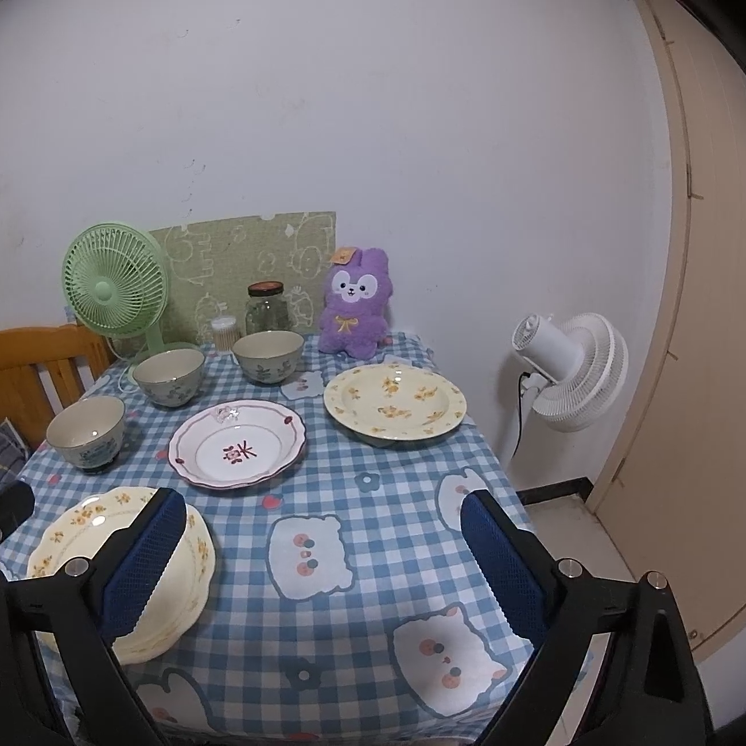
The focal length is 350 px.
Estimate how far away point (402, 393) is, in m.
0.548
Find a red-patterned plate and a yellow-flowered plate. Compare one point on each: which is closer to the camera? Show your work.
Red-patterned plate: pixel (234, 444), depth ≈ 45.6 cm
Yellow-flowered plate: pixel (390, 402), depth ≈ 53.2 cm
Compare the depths: 45.6 < 53.2
Answer: red-patterned plate
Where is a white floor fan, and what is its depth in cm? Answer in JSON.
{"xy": [578, 358], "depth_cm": 61.1}
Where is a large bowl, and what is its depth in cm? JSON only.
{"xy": [88, 426], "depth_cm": 43.3}
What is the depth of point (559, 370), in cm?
63.3
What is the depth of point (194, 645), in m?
0.226
